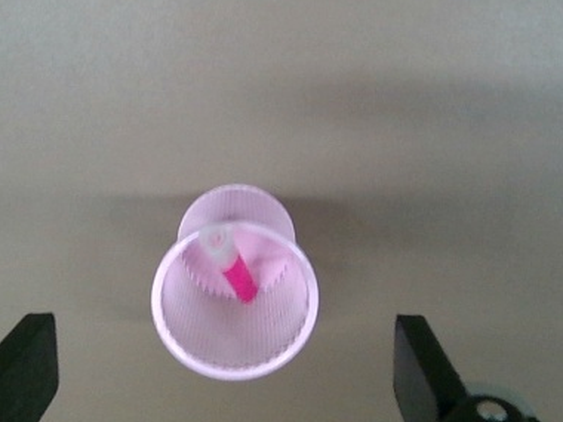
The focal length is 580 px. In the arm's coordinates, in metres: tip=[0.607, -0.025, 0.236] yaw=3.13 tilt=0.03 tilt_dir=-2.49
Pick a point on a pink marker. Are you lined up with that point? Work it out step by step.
Pink marker: at (217, 237)
Where the gripper would land: (239, 216)
Offset right in the image ≈ -0.010 m
Offset up in the image ≈ 0.000 m
Image right, in the arm's axes = (cos(yaw), sin(yaw)) = (cos(3.13), sin(3.13)) = (-1.000, 0.012)
Image up, in the arm's axes = (-sin(yaw), cos(yaw)) = (-0.012, -1.000)
Move = offset right * image right + offset up * image up = -0.010 * (-1.000, 0.012) + 0.000 * (-0.012, -1.000) = (0.010, 0.000) m
Target = tip + move = (0.607, -0.025) + (0.010, 0.000) = (0.617, -0.025) m
Distance to move = sqrt(0.010^2 + 0.000^2) = 0.010 m
Lined up (within 0.02 m)? 0.010 < 0.02, so yes
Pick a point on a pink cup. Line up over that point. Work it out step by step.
Pink cup: at (222, 336)
Where the gripper would land: (239, 216)
Offset right in the image ≈ -0.011 m
Offset up in the image ≈ -0.076 m
Image right, in the arm's axes = (cos(yaw), sin(yaw)) = (cos(3.13), sin(3.13)) = (-1.000, 0.012)
Image up, in the arm's axes = (-sin(yaw), cos(yaw)) = (-0.012, -1.000)
Move = offset right * image right + offset up * image up = -0.011 * (-1.000, 0.012) + (-0.076) * (-0.012, -1.000) = (0.012, 0.076) m
Target = tip + move = (0.607, -0.025) + (0.012, 0.076) = (0.619, 0.051) m
Distance to move = sqrt(0.012^2 + 0.076^2) = 0.077 m
Lined up before the move (within 0.02 m)? 0.077 >= 0.02, so no
